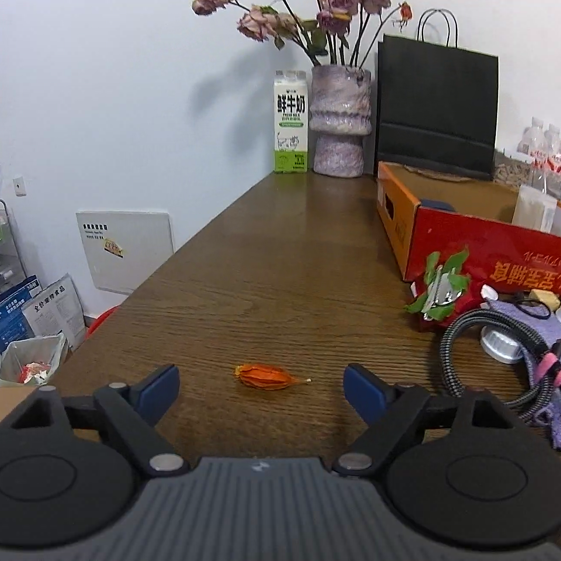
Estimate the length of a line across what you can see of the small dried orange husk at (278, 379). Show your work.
True span ≈ 4.4 cm
Edge pixels: (233, 371), (306, 384)
Apparent span = sqrt((306 - 233)^2 + (384 - 371)^2) = 74 px
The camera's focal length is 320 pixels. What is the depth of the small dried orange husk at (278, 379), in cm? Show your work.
Distance = focal length * true span / apparent span = 320 * 4.4 / 74 = 19.0 cm
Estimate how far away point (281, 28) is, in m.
0.473
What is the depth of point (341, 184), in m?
0.597
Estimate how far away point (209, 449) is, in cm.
14.8
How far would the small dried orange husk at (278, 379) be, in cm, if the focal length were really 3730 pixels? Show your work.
Distance = focal length * true span / apparent span = 3730 * 4.4 / 74 = 221.8 cm
